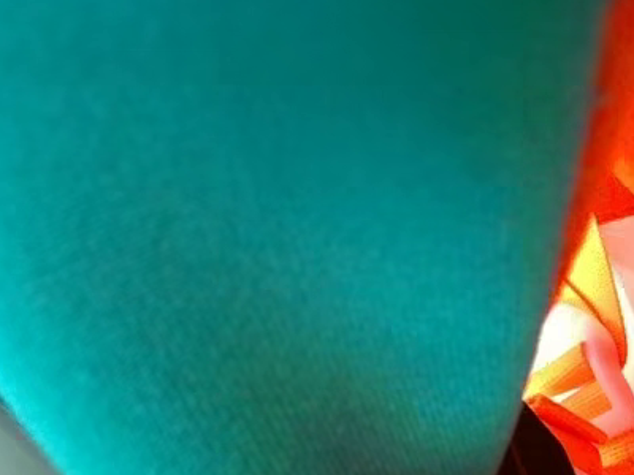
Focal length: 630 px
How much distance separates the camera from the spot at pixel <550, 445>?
About 0.067m.
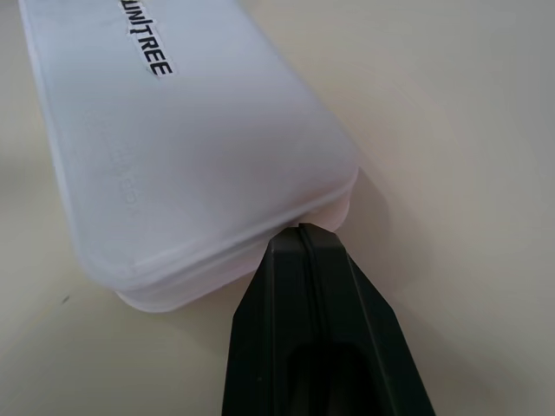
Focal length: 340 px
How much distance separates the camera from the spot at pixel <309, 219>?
About 0.091m.
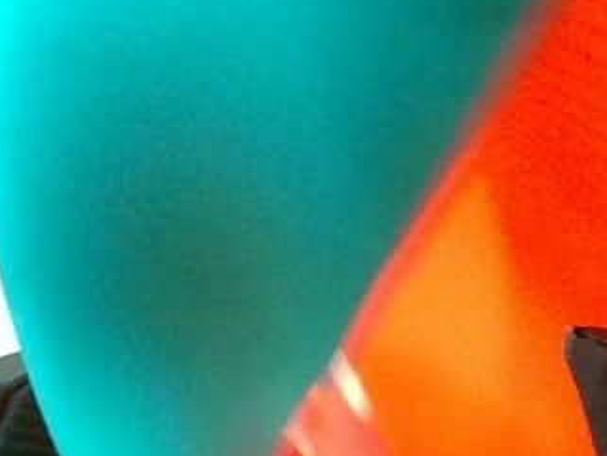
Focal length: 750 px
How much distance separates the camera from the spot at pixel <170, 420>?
About 0.067m.
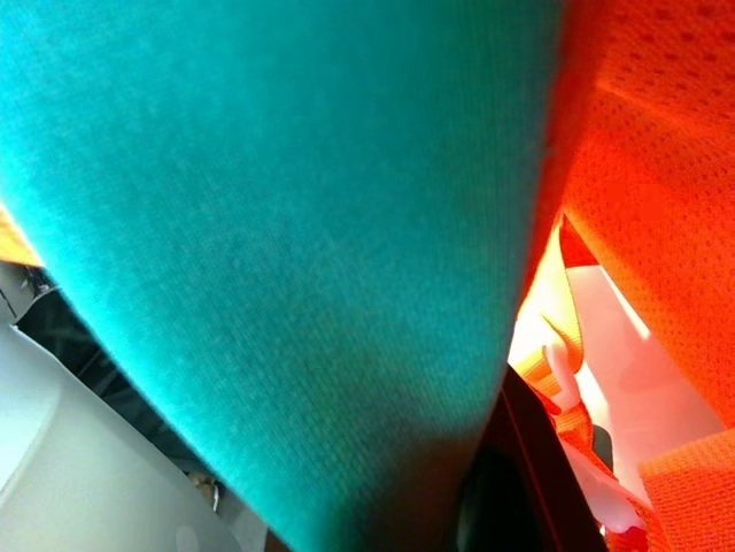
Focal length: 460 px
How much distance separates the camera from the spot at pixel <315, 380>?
About 0.055m.
